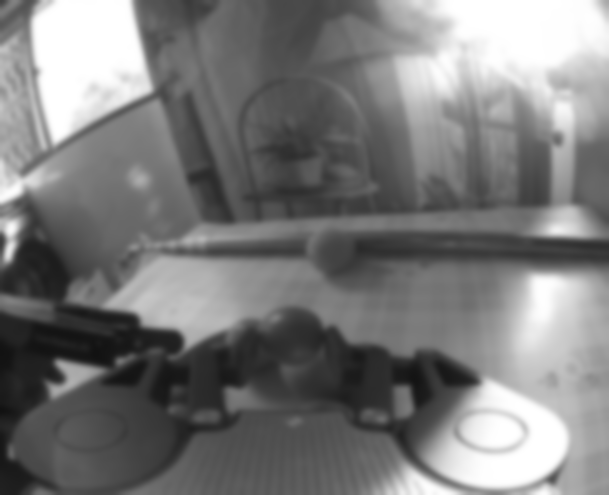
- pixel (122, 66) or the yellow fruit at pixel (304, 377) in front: the yellow fruit at pixel (304, 377)
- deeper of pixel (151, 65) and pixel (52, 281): pixel (52, 281)
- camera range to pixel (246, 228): 24 inches
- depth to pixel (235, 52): 26 inches
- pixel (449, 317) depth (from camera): 10 inches
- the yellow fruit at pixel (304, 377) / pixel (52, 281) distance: 60 inches
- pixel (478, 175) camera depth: 23 inches
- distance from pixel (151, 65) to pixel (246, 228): 34 inches
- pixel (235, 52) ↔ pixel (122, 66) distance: 36 inches
